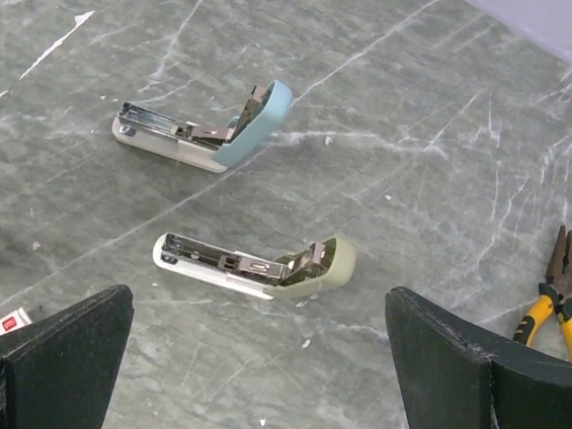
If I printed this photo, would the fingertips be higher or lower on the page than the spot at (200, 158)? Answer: Lower.
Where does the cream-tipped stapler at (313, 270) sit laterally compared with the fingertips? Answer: 2.9 centimetres right.
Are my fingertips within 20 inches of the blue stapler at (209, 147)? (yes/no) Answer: Yes.
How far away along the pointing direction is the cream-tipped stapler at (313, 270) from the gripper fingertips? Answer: Approximately 7.9 centimetres.
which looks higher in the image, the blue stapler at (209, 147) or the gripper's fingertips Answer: The blue stapler at (209, 147).
